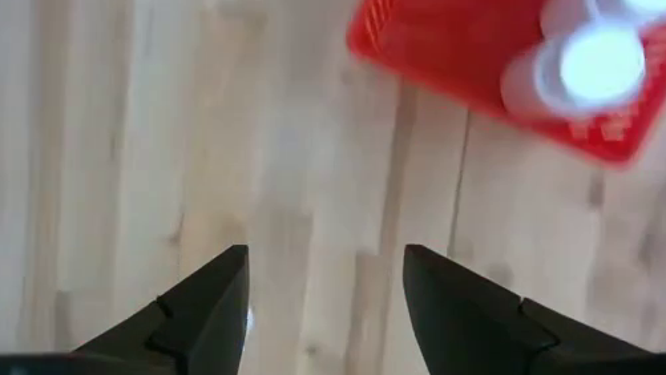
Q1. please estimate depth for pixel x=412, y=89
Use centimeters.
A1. 27.5 centimeters

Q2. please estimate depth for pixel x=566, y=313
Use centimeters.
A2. 28.2 centimeters

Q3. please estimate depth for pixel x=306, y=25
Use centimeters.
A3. 27.4 centimeters

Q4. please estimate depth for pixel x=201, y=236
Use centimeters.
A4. 28.5 centimeters

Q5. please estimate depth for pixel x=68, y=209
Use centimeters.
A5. 28.5 centimeters

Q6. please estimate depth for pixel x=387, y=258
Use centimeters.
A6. 28.3 centimeters

